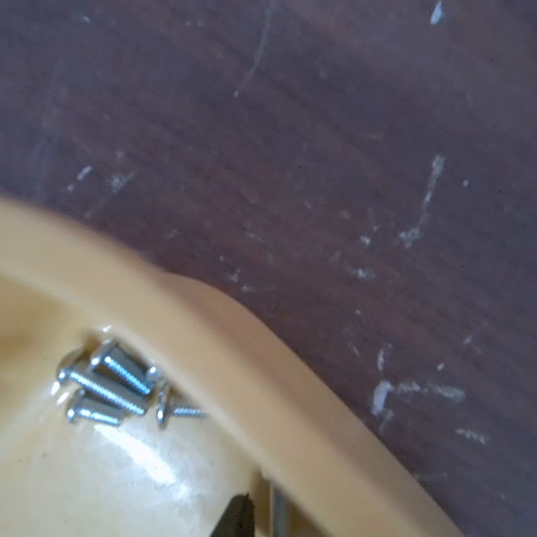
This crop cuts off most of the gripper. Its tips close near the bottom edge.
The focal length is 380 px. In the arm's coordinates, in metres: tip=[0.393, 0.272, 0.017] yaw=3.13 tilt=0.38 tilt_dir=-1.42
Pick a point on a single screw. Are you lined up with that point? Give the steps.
Single screw: at (281, 520)
Going straight down, the gripper lands at: (295, 515)
Gap right in the picture ≈ -0.004 m
Gap up in the picture ≈ -0.001 m
Picture right, in the arm's axes = (cos(yaw), sin(yaw)) = (cos(3.13), sin(3.13)) = (-1.000, 0.012)
Picture up, in the arm's axes = (-sin(yaw), cos(yaw)) = (-0.012, -1.000)
Move = gap right × picture right + gap up × picture up = -0.004 × (-1.000, 0.012) + (-0.001) × (-0.012, -1.000) = (0.004, 0.001) m
New position = tip + move = (0.393, 0.272) + (0.004, 0.001) = (0.397, 0.273) m
Distance to move = √(0.004² + 0.001²) = 0.004 m
Lined up (within 0.02 m)? 0.004 < 0.02, so yes
